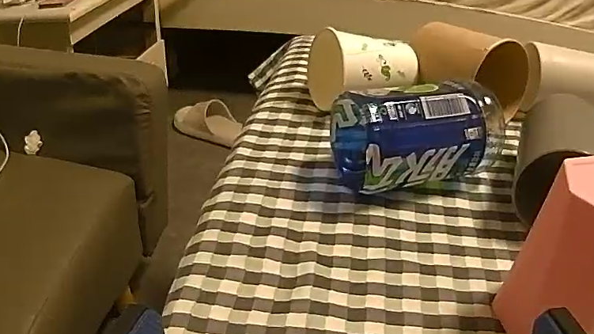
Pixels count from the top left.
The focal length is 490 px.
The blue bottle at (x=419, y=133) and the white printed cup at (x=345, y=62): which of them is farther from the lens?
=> It would be the white printed cup.
